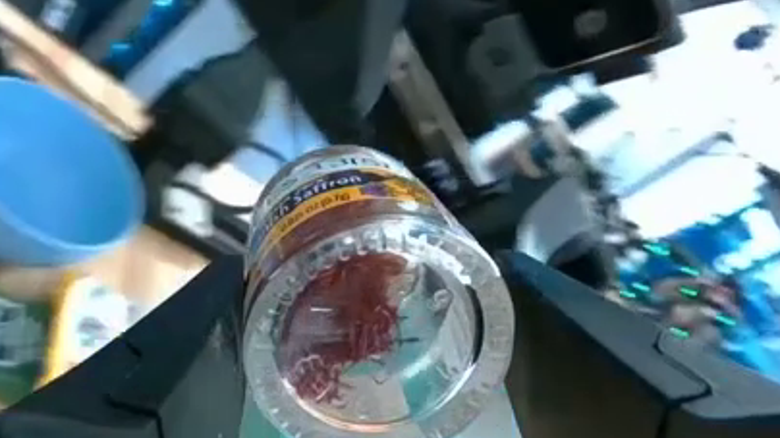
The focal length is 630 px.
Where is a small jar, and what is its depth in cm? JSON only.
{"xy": [379, 319], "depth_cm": 9.3}
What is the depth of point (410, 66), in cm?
18.7
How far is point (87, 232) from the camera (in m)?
0.480
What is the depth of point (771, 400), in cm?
5.9
